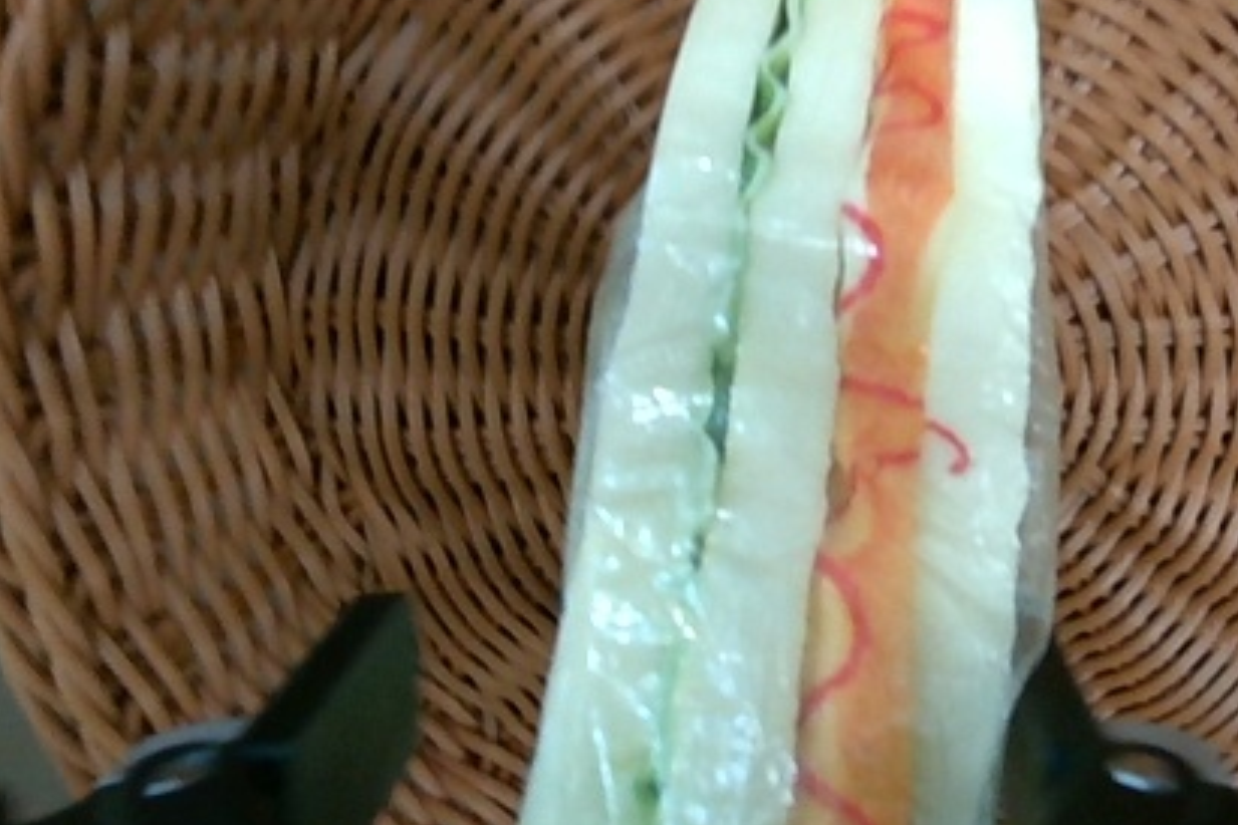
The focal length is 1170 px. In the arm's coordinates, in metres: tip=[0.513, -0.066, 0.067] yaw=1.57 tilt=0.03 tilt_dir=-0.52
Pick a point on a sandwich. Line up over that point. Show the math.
Sandwich: at (805, 513)
Spot straight below the gripper: (707, 630)
Error right in the picture ≈ 0.014 m
Error up in the picture ≈ 0.030 m
Picture right, in the arm's axes = (cos(yaw), sin(yaw)) = (cos(1.57), sin(1.57)) = (0.001, 1.000)
Picture up, in the arm's axes = (-sin(yaw), cos(yaw)) = (-1.000, 0.001)
Move = error right × picture right + error up × picture up = 0.014 × (0.001, 1.000) + 0.030 × (-1.000, 0.001) = (-0.030, 0.014) m
New position = tip + move = (0.513, -0.066) + (-0.030, 0.014) = (0.483, -0.052) m
Length of the move = √((-0.030)² + 0.014²) = 0.033 m
Already lined up (within 0.02 m)? 0.033 ≥ 0.02, so no
